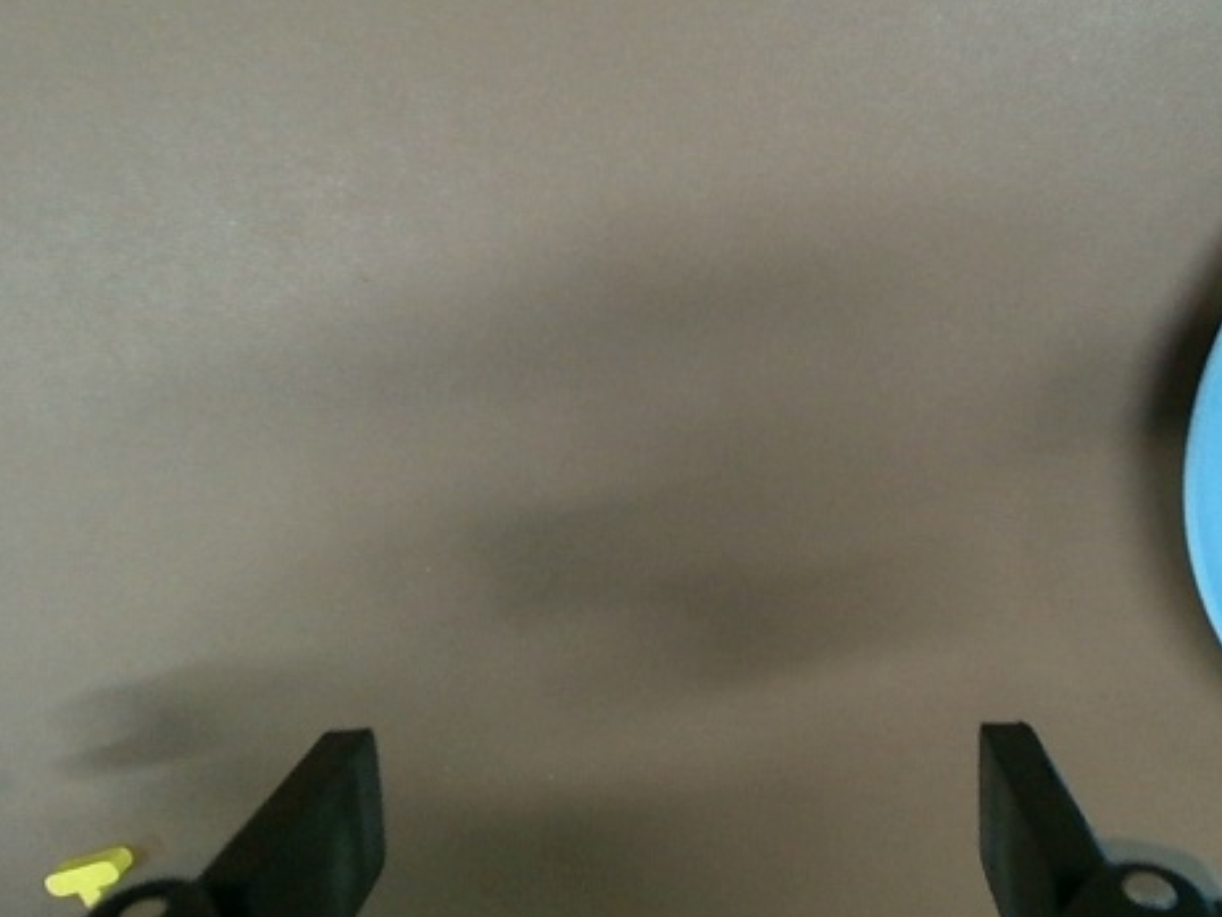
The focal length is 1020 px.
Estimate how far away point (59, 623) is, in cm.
34.5
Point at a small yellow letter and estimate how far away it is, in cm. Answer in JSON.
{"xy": [85, 878], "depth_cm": 36.2}
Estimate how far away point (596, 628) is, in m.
0.313
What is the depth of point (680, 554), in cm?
30.2
